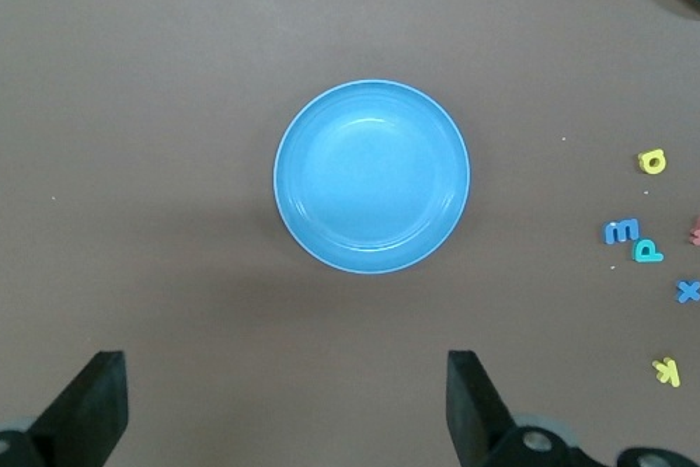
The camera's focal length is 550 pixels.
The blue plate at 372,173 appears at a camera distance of 56.3 cm.
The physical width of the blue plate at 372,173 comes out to 19.7 cm.
